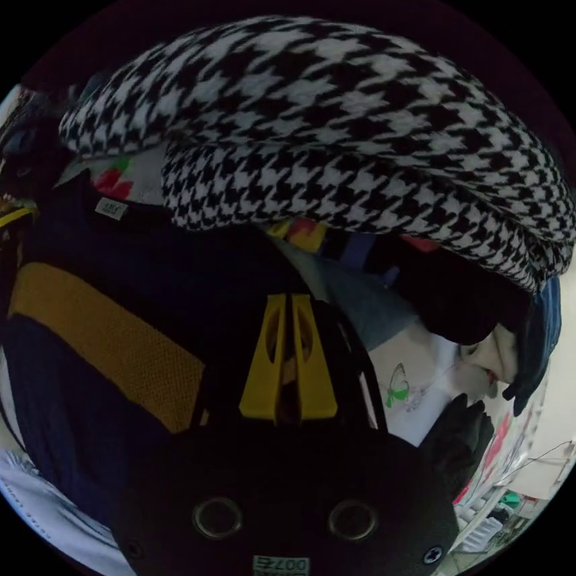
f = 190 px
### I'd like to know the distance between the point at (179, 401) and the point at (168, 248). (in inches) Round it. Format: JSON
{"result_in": 5}

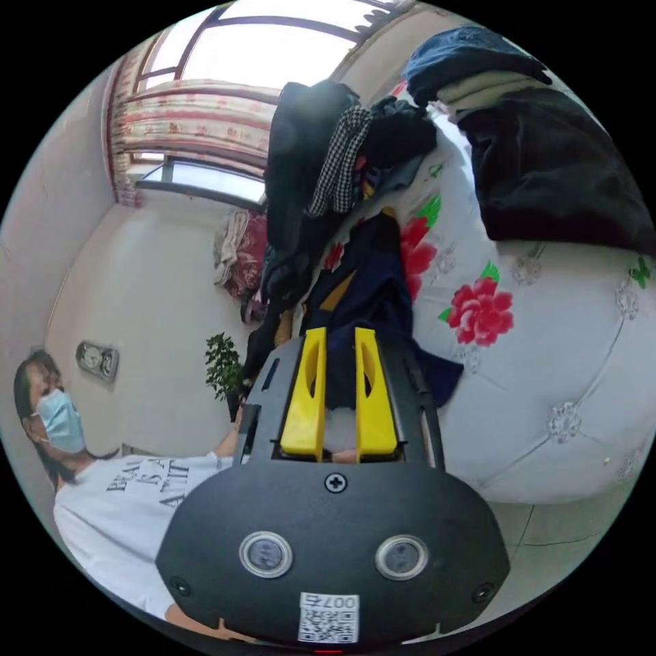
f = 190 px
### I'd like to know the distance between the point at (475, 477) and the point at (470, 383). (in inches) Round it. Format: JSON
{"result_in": 4}

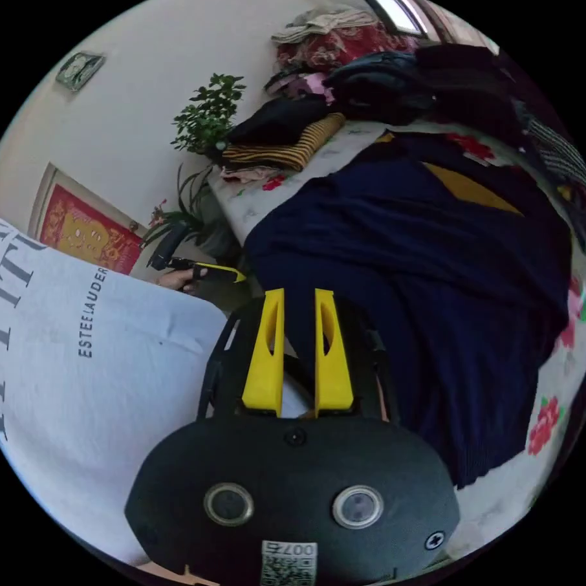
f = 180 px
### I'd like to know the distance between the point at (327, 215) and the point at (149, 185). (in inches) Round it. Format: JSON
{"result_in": 48}

